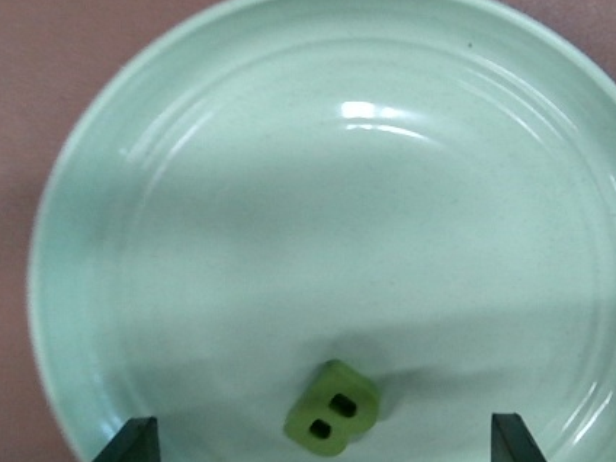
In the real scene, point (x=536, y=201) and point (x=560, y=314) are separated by 3.9cm, point to point.
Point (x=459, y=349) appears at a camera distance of 18.6cm.
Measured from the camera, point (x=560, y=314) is 17.8cm away.
